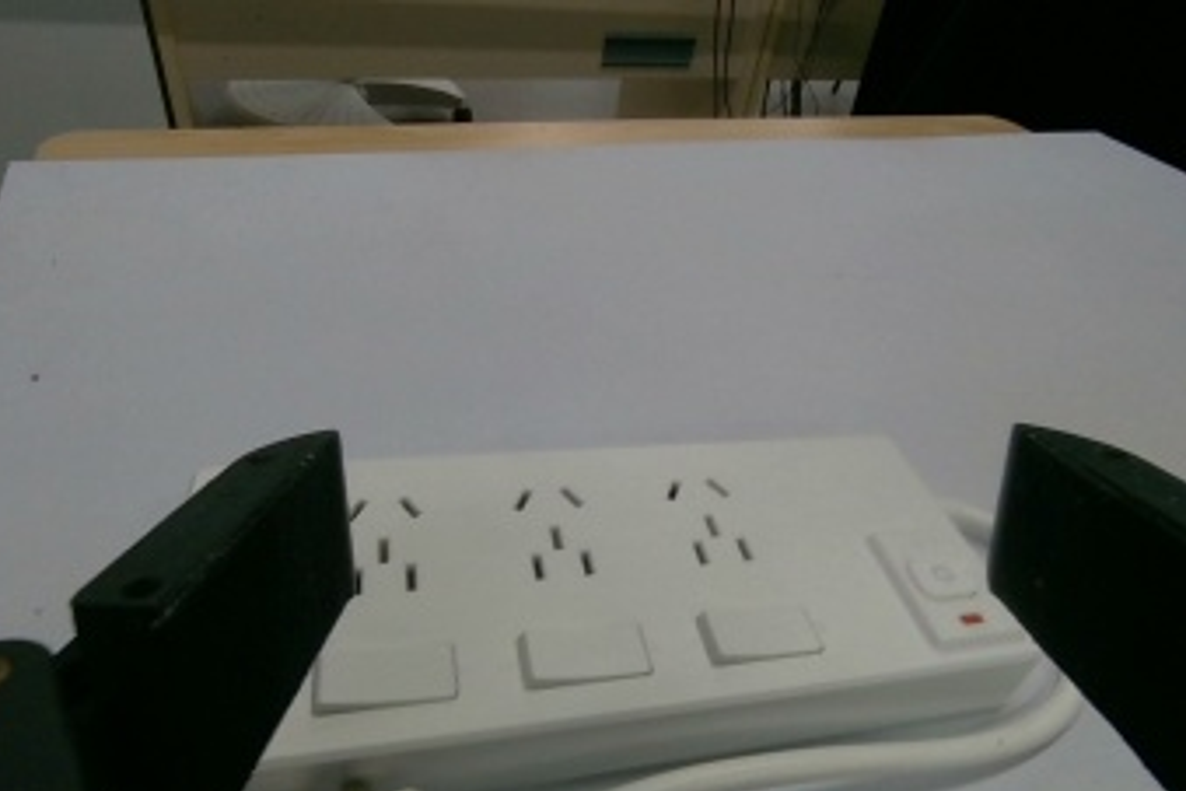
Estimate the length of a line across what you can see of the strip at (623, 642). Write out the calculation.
Real size: about 8.7 cm
Endpoints: (594, 448), (642, 766)
Size in the image = sqrt((642 - 594)^2 + (766 - 448)^2) = 322 px
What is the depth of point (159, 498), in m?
0.219
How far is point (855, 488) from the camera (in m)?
0.227
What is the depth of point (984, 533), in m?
0.247
